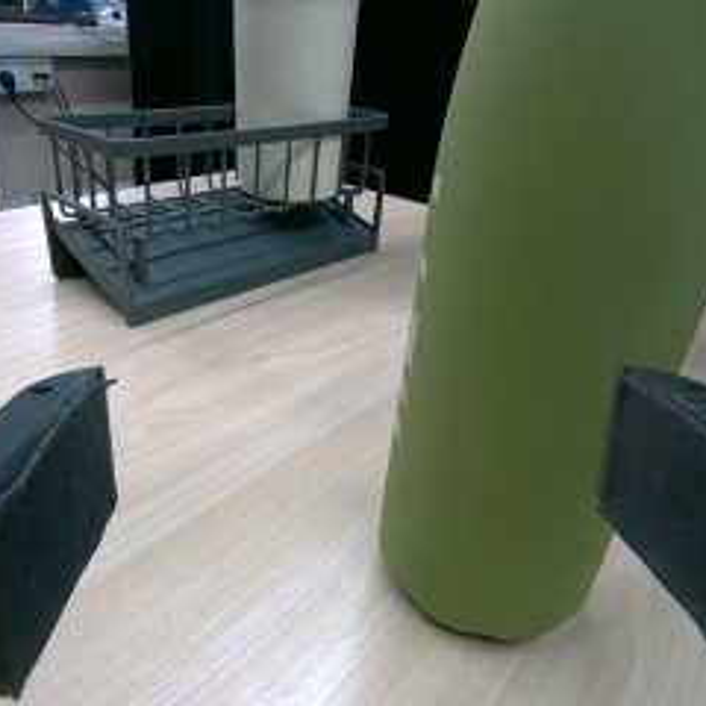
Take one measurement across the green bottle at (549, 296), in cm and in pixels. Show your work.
Actual span ≈ 6.3 cm
Edges: (422, 262), (692, 334)
Span in the image = √((692 - 422)² + (334 - 262)²) = 279 px
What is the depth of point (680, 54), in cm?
11.4
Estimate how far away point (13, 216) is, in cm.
54.1
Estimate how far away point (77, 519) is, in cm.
8.5
